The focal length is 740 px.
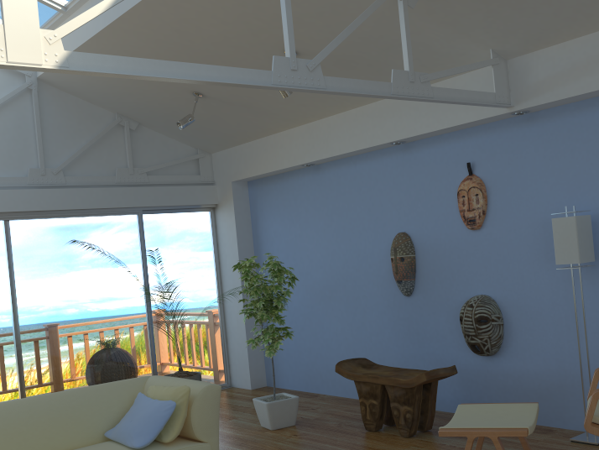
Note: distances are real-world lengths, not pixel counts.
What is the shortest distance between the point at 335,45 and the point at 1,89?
4104mm

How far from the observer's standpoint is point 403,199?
20.2 ft

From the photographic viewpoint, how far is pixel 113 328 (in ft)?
24.2

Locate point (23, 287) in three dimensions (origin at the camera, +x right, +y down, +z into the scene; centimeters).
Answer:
(-252, 57, 689)

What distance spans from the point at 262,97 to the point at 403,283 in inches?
78.8

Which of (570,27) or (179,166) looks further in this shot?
(179,166)

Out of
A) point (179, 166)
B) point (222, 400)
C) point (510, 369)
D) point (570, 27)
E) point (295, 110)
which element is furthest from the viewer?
point (179, 166)

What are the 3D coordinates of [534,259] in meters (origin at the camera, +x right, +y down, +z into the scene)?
(1.65, 0.24, 5.16)

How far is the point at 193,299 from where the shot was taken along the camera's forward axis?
798 cm

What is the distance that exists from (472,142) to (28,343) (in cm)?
434

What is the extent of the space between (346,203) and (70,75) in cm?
276

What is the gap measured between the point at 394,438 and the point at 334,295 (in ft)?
6.38

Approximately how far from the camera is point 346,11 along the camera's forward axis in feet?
16.0

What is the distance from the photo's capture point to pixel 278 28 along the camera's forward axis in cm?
530

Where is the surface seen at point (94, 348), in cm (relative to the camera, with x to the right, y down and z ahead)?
(-198, 120, 723)

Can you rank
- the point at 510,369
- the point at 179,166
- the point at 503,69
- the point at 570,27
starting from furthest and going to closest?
1. the point at 179,166
2. the point at 510,369
3. the point at 503,69
4. the point at 570,27

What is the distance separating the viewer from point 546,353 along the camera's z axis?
511cm

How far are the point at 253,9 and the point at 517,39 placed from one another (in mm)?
1761

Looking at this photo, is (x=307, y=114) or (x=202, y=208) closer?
(x=307, y=114)

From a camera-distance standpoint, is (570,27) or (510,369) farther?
(510,369)

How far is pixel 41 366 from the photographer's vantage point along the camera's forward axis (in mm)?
6922

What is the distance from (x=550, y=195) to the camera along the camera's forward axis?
503cm

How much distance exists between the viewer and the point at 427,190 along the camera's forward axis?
5944mm
